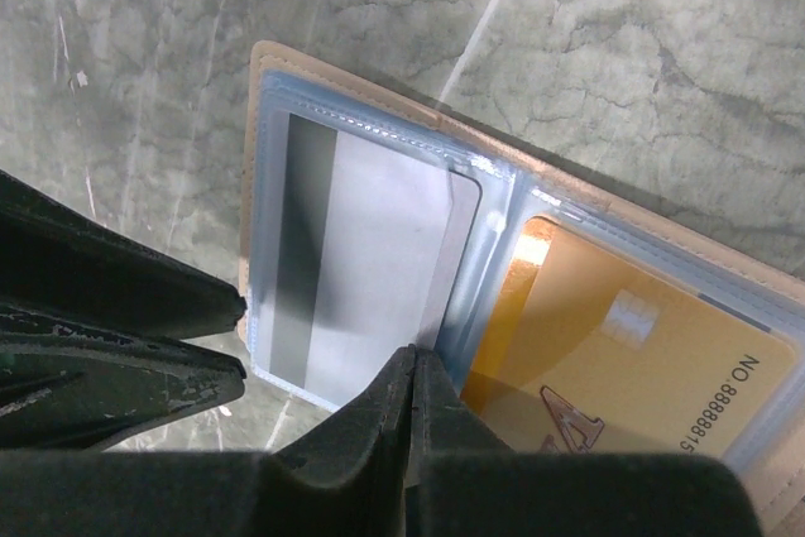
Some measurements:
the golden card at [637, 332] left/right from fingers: right by 2 in
